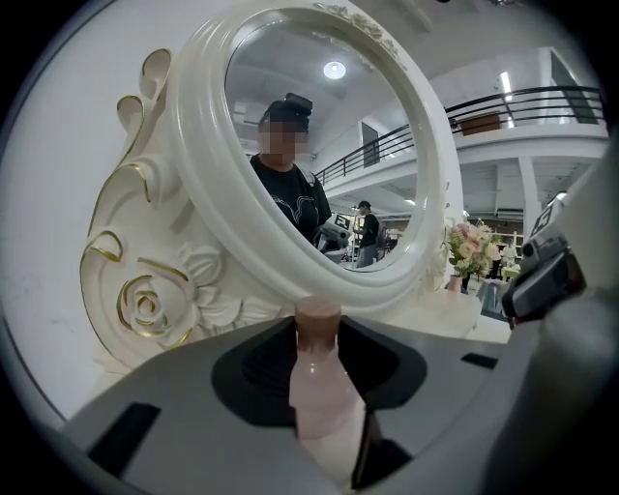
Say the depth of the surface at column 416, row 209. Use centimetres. 31.1 cm
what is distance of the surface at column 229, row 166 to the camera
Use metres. 0.085 m
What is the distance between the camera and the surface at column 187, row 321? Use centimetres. 8.2 cm
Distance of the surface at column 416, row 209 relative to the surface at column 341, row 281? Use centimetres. 31.4 cm
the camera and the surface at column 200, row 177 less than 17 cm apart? Yes
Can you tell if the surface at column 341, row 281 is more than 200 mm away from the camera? No
